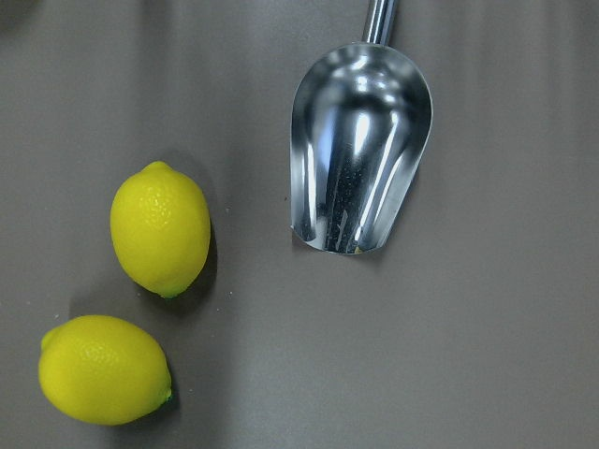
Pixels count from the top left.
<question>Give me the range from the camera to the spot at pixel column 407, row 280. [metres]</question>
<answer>0.333</answer>
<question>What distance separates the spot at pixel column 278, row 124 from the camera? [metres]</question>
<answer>0.339</answer>
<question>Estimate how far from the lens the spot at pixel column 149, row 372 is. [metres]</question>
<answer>0.287</answer>
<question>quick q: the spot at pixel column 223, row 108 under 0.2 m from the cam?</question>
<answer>No</answer>
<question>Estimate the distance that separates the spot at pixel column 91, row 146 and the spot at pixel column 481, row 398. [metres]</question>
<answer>0.359</answer>
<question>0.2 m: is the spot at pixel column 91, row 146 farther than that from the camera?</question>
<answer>Yes</answer>
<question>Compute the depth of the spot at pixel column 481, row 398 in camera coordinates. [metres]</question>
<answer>0.330</answer>
